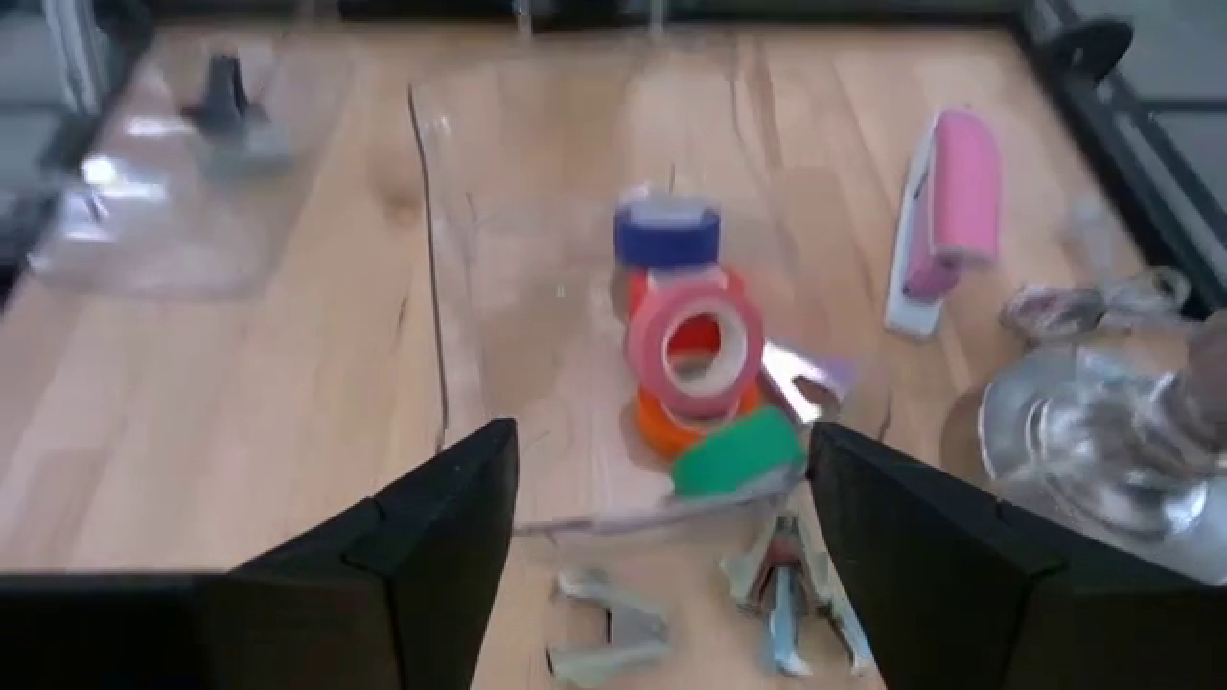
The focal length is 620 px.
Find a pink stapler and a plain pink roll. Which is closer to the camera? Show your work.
Pink stapler: at (951, 192), depth ≈ 34.1 cm
Plain pink roll: at (700, 395), depth ≈ 29.2 cm
Compare the depths: 29.2 < 34.1
Answer: plain pink roll
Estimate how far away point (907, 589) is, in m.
0.08
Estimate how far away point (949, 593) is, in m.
0.07
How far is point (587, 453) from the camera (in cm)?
32.7
